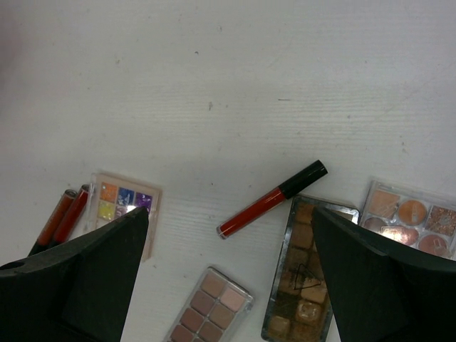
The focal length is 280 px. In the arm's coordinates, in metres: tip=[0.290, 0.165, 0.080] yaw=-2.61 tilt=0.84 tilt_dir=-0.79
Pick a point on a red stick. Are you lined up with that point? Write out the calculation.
Red stick: at (274, 199)
Spot straight below the gripper: (257, 196)
Gap right in the image ≈ 0.016 m
Gap up in the image ≈ -0.001 m
Image right, in the arm's axes = (cos(yaw), sin(yaw)) = (cos(-2.61), sin(-2.61)) = (-0.862, -0.507)
Image up, in the arm's axes = (-sin(yaw), cos(yaw)) = (0.507, -0.862)
Move = gap right * image right + gap up * image up = 0.016 * (-0.862, -0.507) + (-0.001) * (0.507, -0.862) = (-0.014, -0.007) m
Target = tip + move = (0.290, 0.165) + (-0.014, -0.007) = (0.276, 0.158) m
Length of the move = sqrt((-0.014)^2 + (-0.007)^2) = 0.016 m
Lined up (within 0.02 m)? 0.016 < 0.02, so yes
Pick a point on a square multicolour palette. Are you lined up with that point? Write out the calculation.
Square multicolour palette: at (121, 199)
Spot straight below the gripper: (257, 196)
Gap right in the image ≈ -0.132 m
Gap up in the image ≈ -0.005 m
Image right, in the arm's axes = (cos(yaw), sin(yaw)) = (cos(-2.61), sin(-2.61)) = (-0.862, -0.507)
Image up, in the arm's axes = (-sin(yaw), cos(yaw)) = (0.507, -0.862)
Move = gap right * image right + gap up * image up = -0.132 * (-0.862, -0.507) + (-0.005) * (0.507, -0.862) = (0.111, 0.071) m
Target = tip + move = (0.290, 0.165) + (0.111, 0.071) = (0.401, 0.236) m
Length of the move = sqrt(0.111^2 + 0.071^2) = 0.132 m
Lined up (within 0.02 m)? 0.132 >= 0.02, so no
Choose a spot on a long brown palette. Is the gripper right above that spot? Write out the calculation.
Long brown palette: at (299, 285)
Spot straight below the gripper: (257, 196)
Gap right in the image ≈ 0.035 m
Gap up in the image ≈ -0.073 m
Image right, in the arm's axes = (cos(yaw), sin(yaw)) = (cos(-2.61), sin(-2.61)) = (-0.862, -0.507)
Image up, in the arm's axes = (-sin(yaw), cos(yaw)) = (0.507, -0.862)
Move = gap right * image right + gap up * image up = 0.035 * (-0.862, -0.507) + (-0.073) * (0.507, -0.862) = (-0.067, 0.045) m
Target = tip + move = (0.290, 0.165) + (-0.067, 0.045) = (0.223, 0.210) m
Length of the move = sqrt((-0.067)^2 + 0.045^2) = 0.081 m
Lined up (within 0.02 m)? 0.081 >= 0.02, so no
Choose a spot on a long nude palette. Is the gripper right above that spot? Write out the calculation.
Long nude palette: at (210, 306)
Spot straight below the gripper: (257, 196)
Gap right in the image ≈ -0.044 m
Gap up in the image ≈ -0.101 m
Image right, in the arm's axes = (cos(yaw), sin(yaw)) = (cos(-2.61), sin(-2.61)) = (-0.862, -0.507)
Image up, in the arm's axes = (-sin(yaw), cos(yaw)) = (0.507, -0.862)
Move = gap right * image right + gap up * image up = -0.044 * (-0.862, -0.507) + (-0.101) * (0.507, -0.862) = (-0.013, 0.109) m
Target = tip + move = (0.290, 0.165) + (-0.013, 0.109) = (0.277, 0.274) m
Length of the move = sqrt((-0.013)^2 + 0.109^2) = 0.110 m
Lined up (within 0.02 m)? 0.110 >= 0.02, so no
